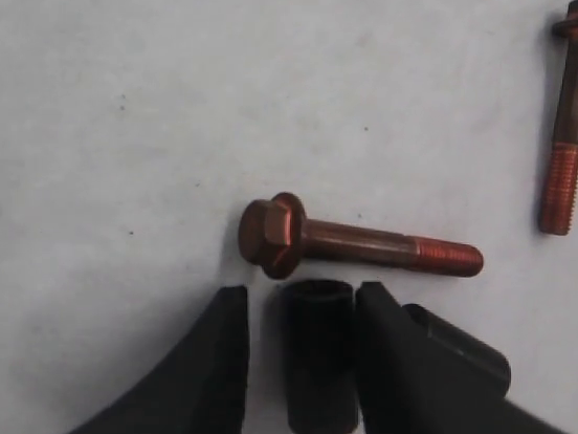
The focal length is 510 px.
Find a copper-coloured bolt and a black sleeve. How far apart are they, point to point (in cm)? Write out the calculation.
Copper-coloured bolt: at (361, 245), depth ≈ 12.9 cm
Black sleeve: at (319, 357), depth ≈ 11.5 cm
Gap in the image plane ≈ 2.6 cm
Depth gap = 12.9 - 11.5 = 1.4 cm
Straight-line distance = √(gap in the image plane² + depth gap²) = √(2.6² + 1.4²) = 3.0 cm
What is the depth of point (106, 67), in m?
0.11
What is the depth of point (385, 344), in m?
0.09
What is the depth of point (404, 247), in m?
0.14
